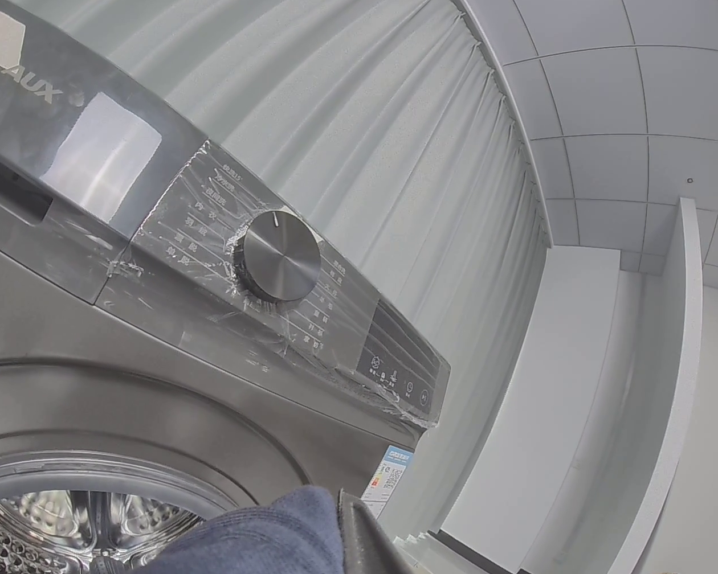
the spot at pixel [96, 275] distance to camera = 12.0 centimeters.
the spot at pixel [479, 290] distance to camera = 166.2 centimeters.
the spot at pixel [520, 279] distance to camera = 218.1 centimeters.
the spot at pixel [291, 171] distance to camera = 83.8 centimeters.
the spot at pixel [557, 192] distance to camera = 230.7 centimeters.
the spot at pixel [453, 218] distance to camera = 142.2 centimeters.
